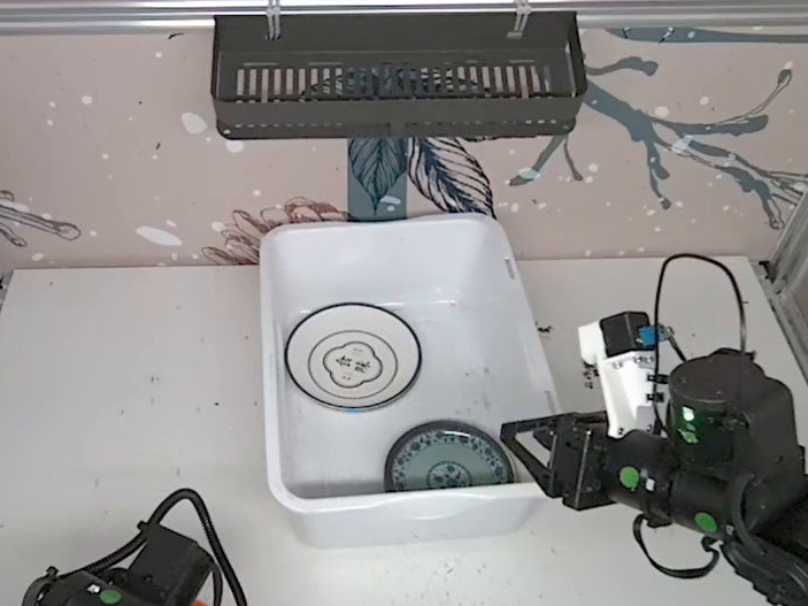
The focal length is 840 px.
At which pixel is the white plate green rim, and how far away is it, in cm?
(343, 355), 111.1 cm
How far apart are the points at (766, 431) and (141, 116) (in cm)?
84.8
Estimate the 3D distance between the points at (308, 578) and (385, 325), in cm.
36.6
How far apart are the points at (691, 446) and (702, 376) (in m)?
0.046
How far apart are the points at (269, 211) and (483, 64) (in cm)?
38.1
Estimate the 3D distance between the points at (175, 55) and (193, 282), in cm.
34.2
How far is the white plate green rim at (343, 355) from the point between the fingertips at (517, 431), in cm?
43.1
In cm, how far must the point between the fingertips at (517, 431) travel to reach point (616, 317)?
14.1
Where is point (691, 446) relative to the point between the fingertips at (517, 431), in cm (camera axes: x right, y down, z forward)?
7.5, -0.8, -17.4
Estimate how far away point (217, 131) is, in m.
0.930
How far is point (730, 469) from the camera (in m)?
0.529
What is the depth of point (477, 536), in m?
0.944
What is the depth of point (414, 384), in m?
1.084
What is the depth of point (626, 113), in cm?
108.2
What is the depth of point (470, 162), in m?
1.148
